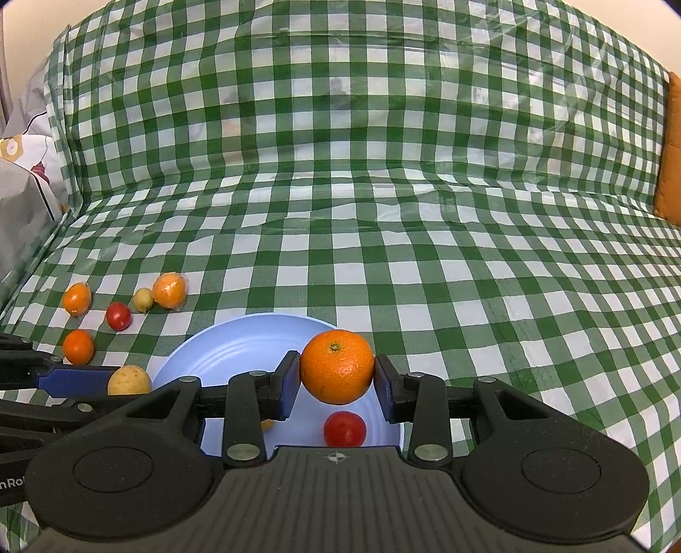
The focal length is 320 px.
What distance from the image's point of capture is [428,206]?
1.427 ft

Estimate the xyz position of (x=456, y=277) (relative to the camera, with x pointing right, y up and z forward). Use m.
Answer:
(0.136, 0.008, 0.345)

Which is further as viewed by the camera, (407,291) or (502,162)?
(502,162)

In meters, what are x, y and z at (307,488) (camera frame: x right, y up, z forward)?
(-0.005, -0.036, 0.048)

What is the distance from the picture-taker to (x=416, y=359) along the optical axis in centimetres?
27.8

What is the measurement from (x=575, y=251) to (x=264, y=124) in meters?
0.544

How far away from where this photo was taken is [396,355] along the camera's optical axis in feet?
0.925

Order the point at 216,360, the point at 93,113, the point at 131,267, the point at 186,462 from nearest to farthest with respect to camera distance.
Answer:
the point at 186,462, the point at 216,360, the point at 131,267, the point at 93,113

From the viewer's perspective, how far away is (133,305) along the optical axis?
1.061 feet

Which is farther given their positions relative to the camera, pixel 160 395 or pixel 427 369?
pixel 427 369

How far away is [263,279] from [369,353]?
231 mm

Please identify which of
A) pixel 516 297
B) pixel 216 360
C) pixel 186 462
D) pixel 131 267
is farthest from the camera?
pixel 131 267

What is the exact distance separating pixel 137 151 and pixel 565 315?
2.342 feet

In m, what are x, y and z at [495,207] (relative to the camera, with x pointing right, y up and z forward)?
(0.251, 0.123, 0.450)

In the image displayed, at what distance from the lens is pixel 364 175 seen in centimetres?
49.6

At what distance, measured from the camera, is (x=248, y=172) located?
0.517 metres

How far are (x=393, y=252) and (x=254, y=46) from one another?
39.9 centimetres

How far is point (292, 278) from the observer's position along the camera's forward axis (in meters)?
0.343

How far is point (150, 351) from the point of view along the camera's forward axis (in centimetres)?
27.8

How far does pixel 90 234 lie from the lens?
1.351 ft

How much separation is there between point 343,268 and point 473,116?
38.0 centimetres

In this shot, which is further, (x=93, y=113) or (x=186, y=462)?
(x=93, y=113)

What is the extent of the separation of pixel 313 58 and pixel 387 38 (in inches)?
5.08
